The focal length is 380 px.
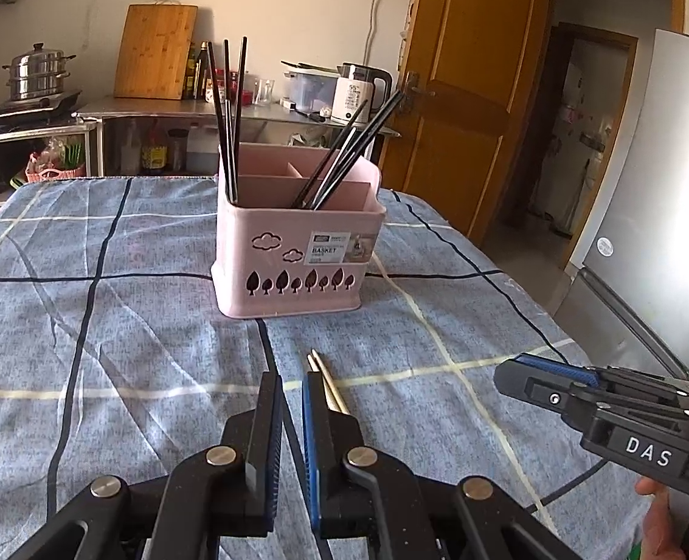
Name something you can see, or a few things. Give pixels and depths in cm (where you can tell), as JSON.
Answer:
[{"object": "pink utensil basket", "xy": [298, 250], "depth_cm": 32.7}, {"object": "fridge", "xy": [684, 201]}, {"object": "steel counter", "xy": [191, 107], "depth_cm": 121.6}, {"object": "wooden door", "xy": [471, 61], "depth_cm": 142.0}, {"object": "kettle", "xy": [359, 95]}, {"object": "blue checked tablecloth", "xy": [58, 323], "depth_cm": 26.0}]

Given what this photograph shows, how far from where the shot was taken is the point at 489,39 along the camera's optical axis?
137.8 centimetres

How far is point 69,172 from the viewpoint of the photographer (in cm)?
99.7

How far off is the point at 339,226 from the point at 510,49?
1.751 metres

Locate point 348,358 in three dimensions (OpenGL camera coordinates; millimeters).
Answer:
(4, -69, -326)

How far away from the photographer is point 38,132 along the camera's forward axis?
0.846 meters

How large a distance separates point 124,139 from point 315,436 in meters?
1.620

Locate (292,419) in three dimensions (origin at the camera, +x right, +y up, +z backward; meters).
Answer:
(-0.036, -0.102, -0.257)

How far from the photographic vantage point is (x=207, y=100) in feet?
4.440

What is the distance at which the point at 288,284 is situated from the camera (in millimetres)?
347

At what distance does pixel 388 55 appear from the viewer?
64.54 inches

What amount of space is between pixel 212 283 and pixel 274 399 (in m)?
0.293

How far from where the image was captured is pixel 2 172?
0.931 meters

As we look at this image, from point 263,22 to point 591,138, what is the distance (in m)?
3.483

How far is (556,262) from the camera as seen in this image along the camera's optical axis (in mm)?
2814

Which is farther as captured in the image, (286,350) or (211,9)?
(211,9)

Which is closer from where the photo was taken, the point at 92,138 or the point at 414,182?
the point at 92,138

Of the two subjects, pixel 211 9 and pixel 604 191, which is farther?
pixel 604 191
